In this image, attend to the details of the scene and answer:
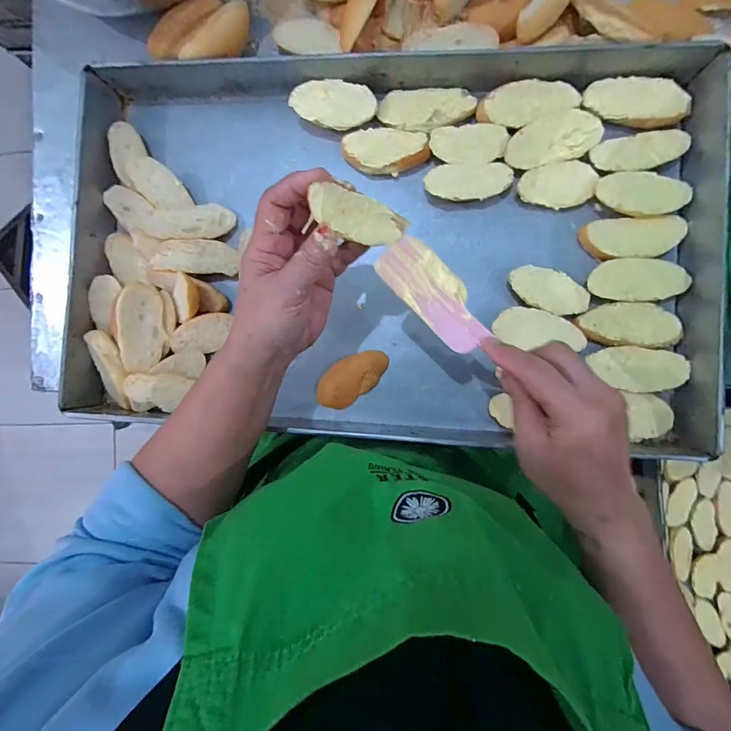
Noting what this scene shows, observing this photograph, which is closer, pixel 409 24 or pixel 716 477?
pixel 409 24

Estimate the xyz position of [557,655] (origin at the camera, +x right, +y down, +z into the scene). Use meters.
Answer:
(0.087, 0.131, 0.183)

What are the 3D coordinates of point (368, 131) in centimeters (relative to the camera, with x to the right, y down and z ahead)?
(0.3, -24.4, 38.7)

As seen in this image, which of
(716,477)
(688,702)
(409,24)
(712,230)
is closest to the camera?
(688,702)

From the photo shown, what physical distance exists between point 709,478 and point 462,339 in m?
0.736

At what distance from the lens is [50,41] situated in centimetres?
44.5

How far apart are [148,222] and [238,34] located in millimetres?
218

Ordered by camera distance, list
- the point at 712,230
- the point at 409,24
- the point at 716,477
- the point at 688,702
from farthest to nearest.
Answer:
the point at 716,477 → the point at 409,24 → the point at 712,230 → the point at 688,702

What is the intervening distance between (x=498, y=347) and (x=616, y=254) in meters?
0.194

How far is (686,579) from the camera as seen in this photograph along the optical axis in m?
0.724

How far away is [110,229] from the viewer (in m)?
0.427

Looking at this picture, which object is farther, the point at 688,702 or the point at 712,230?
the point at 712,230

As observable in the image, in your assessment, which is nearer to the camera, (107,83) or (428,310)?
(428,310)

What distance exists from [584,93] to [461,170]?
14.0 centimetres

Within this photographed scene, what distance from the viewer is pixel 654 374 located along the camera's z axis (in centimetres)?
35.7

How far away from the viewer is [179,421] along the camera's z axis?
297 millimetres

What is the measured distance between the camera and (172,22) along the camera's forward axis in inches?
15.63

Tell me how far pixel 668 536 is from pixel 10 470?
71.35 inches

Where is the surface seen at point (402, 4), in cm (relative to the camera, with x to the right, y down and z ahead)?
(3.8, -36.5, 36.9)

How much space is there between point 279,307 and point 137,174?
0.285 meters

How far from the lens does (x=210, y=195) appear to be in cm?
42.4

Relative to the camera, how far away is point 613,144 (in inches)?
14.05

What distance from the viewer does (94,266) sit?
16.29 inches
